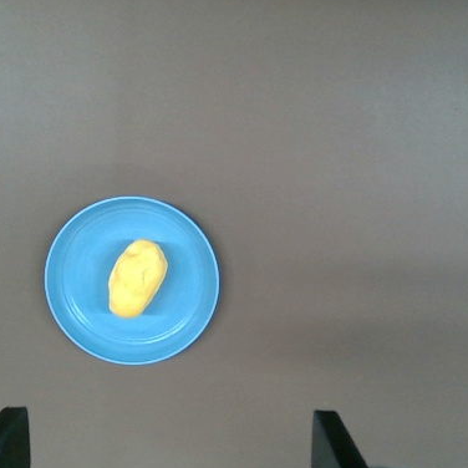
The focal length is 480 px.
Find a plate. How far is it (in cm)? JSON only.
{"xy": [86, 249], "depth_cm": 56.3}
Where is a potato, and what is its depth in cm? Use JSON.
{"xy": [142, 265], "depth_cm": 51.3}
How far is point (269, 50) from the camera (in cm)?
53.6
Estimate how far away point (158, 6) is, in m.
0.526
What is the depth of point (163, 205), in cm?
54.8
